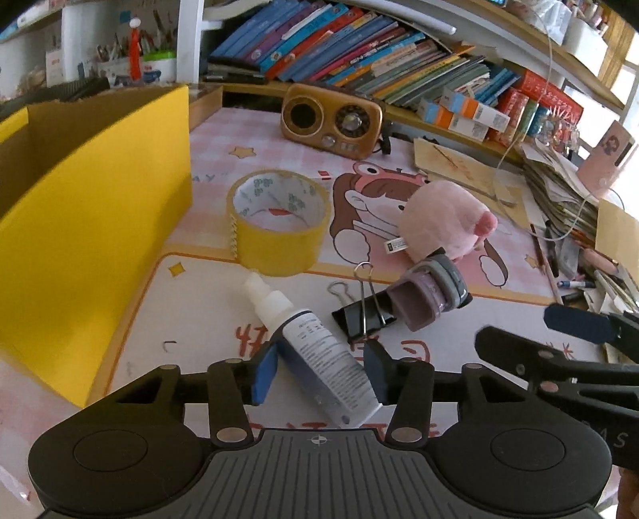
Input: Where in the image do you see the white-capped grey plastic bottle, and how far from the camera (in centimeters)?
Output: (x=320, y=351), 15 cm
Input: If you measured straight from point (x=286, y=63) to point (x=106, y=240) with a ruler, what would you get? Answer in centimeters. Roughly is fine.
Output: 53 cm
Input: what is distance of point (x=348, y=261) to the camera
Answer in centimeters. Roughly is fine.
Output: 25 cm
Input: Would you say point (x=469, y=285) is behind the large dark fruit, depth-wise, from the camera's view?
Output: I can't spot any large dark fruit.
